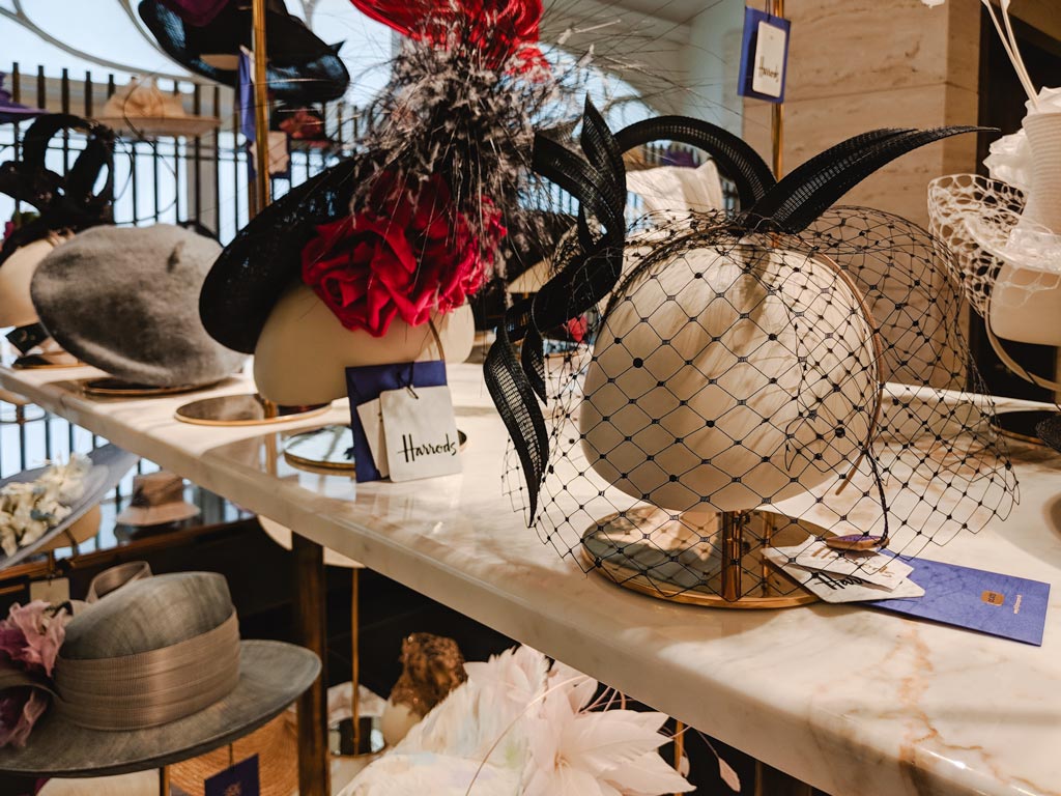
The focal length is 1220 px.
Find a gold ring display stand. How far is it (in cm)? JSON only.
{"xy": [700, 558], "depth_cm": 78.5}
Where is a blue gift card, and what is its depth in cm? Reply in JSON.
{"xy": [976, 600], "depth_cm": 72.4}
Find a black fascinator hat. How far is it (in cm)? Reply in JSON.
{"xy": [269, 257], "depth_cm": 103.6}
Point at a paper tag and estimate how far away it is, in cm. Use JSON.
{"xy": [839, 581], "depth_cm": 73.9}
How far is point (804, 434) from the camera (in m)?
0.698
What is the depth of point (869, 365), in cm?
72.0
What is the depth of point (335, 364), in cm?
106.6
